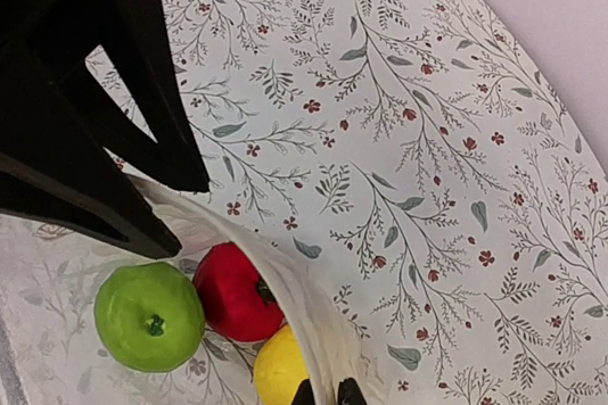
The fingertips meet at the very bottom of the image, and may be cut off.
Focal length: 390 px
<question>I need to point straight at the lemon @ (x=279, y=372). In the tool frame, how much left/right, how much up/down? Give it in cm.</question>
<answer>To line the gripper up with the lemon @ (x=279, y=372) in its own frame, it should move 2.9 cm to the left and 11.8 cm down.</answer>
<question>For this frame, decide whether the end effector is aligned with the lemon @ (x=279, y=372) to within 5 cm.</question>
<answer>no</answer>
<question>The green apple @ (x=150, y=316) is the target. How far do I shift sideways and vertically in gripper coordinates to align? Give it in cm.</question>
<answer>Move the gripper 10.9 cm to the left and 7.6 cm down.</answer>
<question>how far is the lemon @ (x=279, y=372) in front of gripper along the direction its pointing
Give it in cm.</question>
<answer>Looks like 10.0 cm.</answer>
